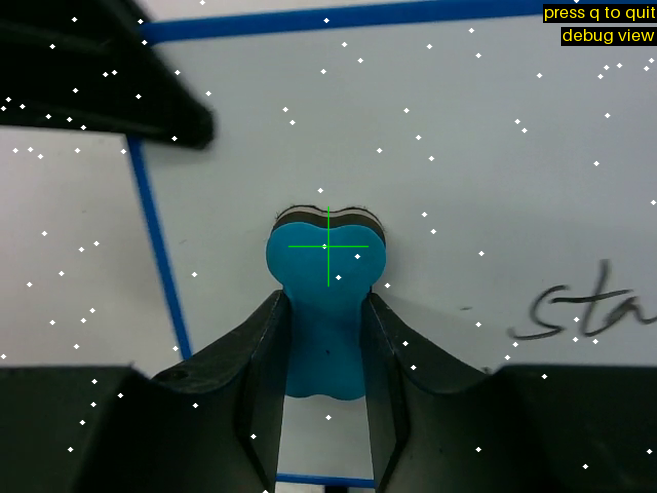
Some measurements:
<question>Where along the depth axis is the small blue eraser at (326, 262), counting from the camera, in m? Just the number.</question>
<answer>0.131</answer>
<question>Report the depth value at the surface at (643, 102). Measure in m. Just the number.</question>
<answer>0.126</answer>
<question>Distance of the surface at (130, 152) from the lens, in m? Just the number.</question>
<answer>0.142</answer>
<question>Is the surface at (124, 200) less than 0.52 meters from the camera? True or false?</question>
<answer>True</answer>
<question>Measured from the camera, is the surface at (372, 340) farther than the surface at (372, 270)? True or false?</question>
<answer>False</answer>
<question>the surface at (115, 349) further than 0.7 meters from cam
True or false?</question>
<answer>False</answer>
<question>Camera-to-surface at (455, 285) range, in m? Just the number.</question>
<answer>0.153</answer>
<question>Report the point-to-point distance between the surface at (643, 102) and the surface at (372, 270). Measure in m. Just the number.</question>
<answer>0.100</answer>
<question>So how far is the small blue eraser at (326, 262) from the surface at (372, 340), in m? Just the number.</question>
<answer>0.037</answer>
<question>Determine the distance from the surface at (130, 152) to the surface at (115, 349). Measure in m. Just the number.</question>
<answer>0.177</answer>
